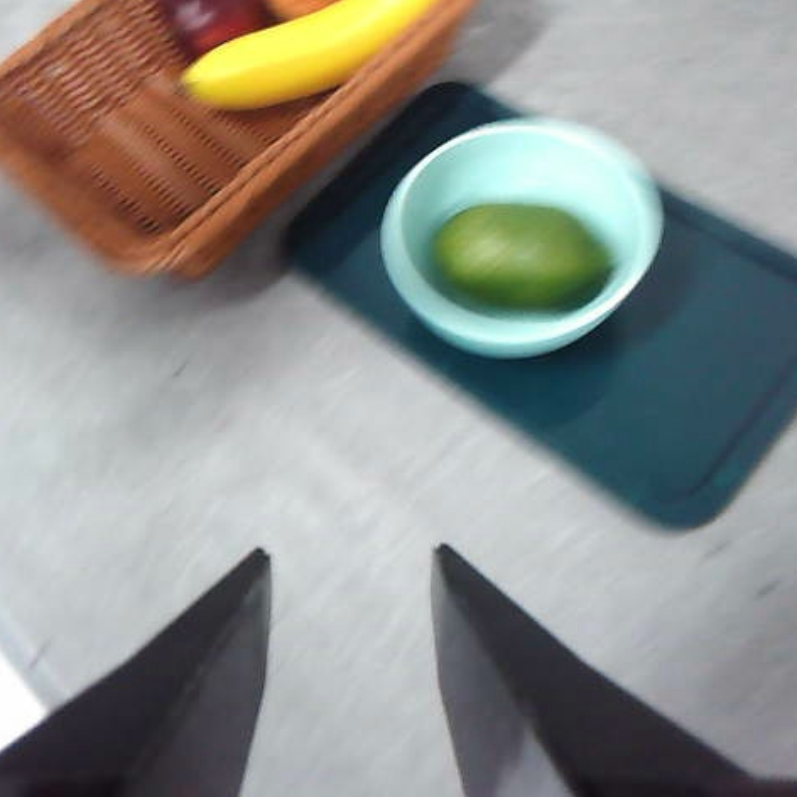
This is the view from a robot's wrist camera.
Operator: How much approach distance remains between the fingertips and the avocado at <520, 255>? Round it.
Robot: Around 25 centimetres forward.
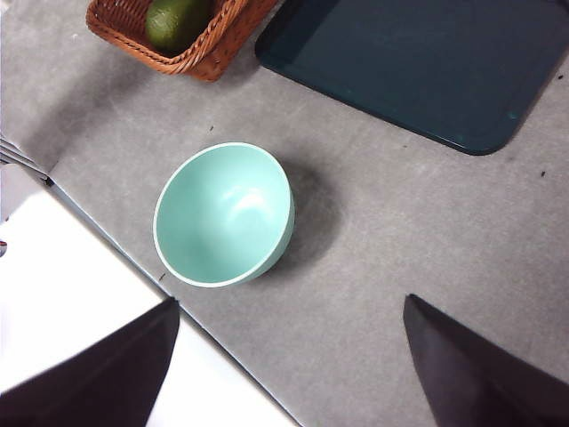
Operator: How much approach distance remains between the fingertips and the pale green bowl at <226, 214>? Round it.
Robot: Around 24 centimetres forward.
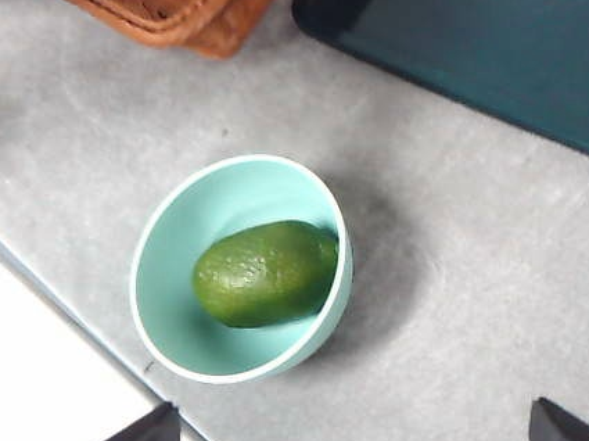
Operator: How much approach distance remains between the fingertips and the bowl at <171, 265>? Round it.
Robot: Around 22 centimetres forward.
